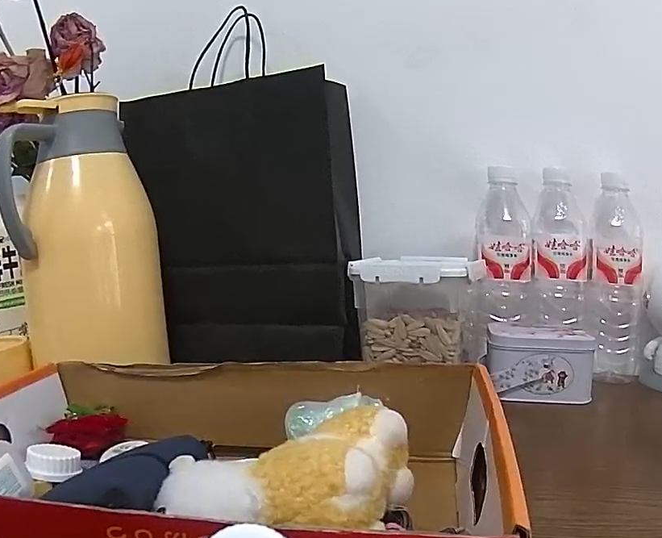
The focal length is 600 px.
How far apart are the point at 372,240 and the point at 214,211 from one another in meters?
0.189

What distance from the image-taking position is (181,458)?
0.961 ft

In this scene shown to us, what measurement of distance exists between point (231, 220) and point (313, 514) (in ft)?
1.454

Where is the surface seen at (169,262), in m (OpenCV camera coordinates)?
(-0.178, -0.010, 0.656)

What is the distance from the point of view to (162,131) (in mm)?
651

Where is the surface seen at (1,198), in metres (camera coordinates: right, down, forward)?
(-0.286, -0.076, 0.476)

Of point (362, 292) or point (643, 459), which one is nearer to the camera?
point (643, 459)

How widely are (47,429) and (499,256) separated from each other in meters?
0.471

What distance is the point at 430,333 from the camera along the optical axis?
56.2cm

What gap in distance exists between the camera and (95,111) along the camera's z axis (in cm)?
54.0

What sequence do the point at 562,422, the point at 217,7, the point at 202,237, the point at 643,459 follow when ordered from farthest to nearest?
the point at 217,7 > the point at 202,237 > the point at 562,422 > the point at 643,459

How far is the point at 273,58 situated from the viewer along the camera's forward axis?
715 mm

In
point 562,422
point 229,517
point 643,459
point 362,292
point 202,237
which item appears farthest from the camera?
point 202,237

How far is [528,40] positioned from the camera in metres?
0.644

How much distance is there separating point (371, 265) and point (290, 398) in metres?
0.191

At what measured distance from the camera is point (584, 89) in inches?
25.00

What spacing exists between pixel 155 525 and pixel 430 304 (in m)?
0.410

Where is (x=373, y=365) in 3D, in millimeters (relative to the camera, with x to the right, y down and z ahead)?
(29, 65, 405)

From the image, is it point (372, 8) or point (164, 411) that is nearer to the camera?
point (164, 411)

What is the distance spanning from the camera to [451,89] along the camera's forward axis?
67.2cm

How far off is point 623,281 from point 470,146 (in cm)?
22.4

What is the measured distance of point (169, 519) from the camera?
18.6 cm

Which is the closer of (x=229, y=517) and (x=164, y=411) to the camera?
(x=229, y=517)
